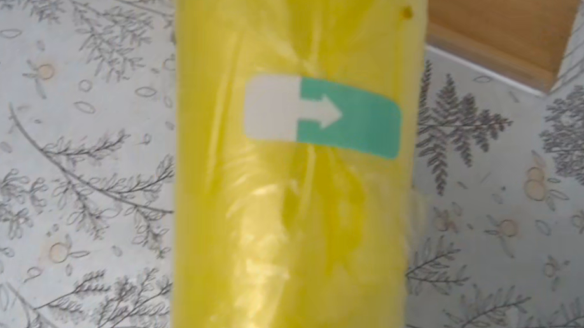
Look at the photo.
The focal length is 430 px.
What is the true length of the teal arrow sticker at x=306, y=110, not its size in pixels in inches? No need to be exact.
Somewhere around 1 inch.
